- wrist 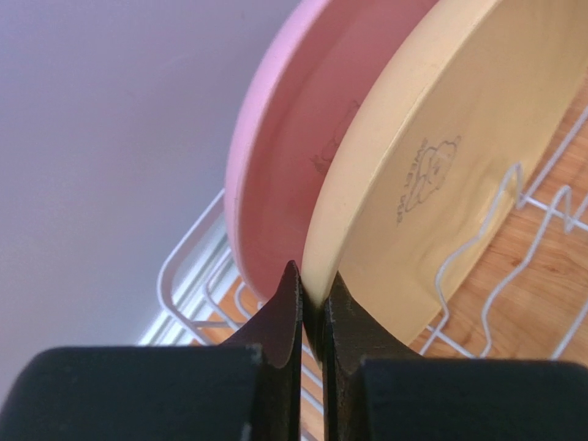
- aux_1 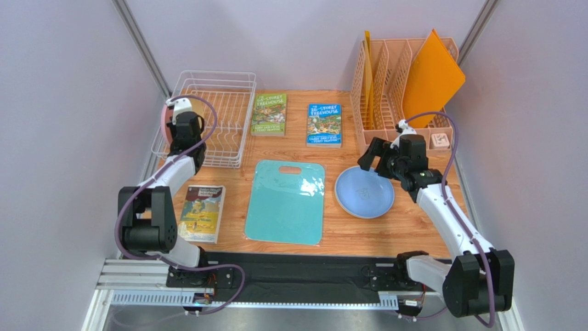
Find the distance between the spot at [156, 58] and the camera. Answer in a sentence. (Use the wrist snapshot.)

It's roughly 266 millimeters from the lens.

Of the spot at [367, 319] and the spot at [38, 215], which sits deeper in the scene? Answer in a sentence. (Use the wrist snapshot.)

The spot at [38, 215] lies farther out.

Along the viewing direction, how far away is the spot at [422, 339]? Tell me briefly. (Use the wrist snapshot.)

Estimated at 270 millimeters.

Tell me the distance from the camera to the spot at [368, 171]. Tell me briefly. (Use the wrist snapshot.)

92 millimeters or so.

